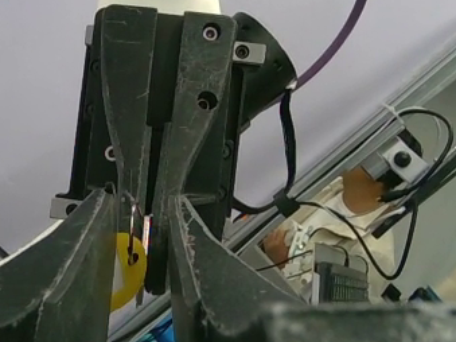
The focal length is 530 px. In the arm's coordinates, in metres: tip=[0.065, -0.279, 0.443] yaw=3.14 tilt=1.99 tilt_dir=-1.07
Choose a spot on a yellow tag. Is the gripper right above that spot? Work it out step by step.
Yellow tag: pixel (135, 267)
Where the gripper would land: (122, 217)
Error right in the image ~ 0.011 m
Error up in the image ~ -0.008 m
Image right, in the arm's axes = (cos(yaw), sin(yaw)) = (cos(3.14), sin(3.14)) = (-1.000, 0.002)
Image up, in the arm's axes = (-sin(yaw), cos(yaw)) = (-0.002, -1.000)
Move = error right * image right + error up * image up = 0.011 * (-1.000, 0.002) + (-0.008) * (-0.002, -1.000) = (-0.011, 0.008) m
Target = tip + move = (0.065, -0.279) + (-0.011, 0.008) = (0.054, -0.271) m
Distance to move = sqrt((-0.011)**2 + 0.008**2) = 0.014 m
Lined up (within 0.02 m)? 0.014 < 0.02, so yes
